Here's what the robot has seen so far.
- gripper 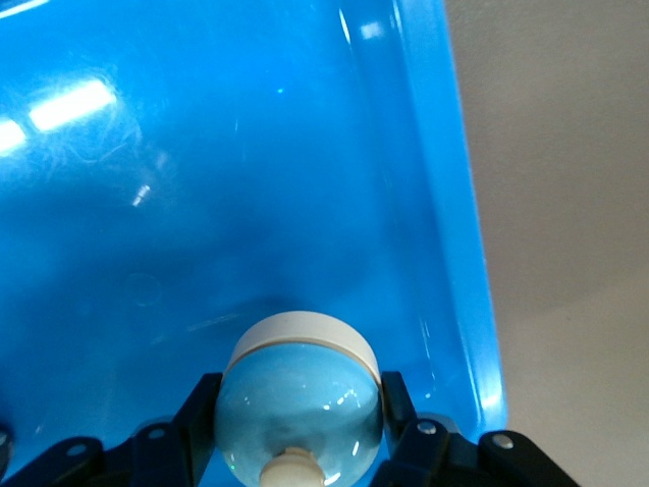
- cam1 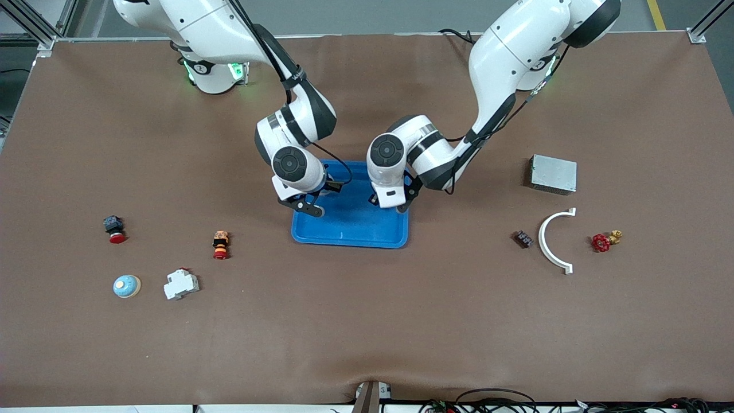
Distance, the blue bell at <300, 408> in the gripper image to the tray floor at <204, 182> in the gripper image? ~91 millimeters
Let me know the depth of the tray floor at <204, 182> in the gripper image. ~156 millimeters
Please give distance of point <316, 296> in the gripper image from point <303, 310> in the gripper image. ~9 millimeters
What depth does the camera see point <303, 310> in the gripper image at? ~181 millimeters
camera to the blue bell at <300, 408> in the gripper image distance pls ~121 millimeters
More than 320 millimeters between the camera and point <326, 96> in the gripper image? no
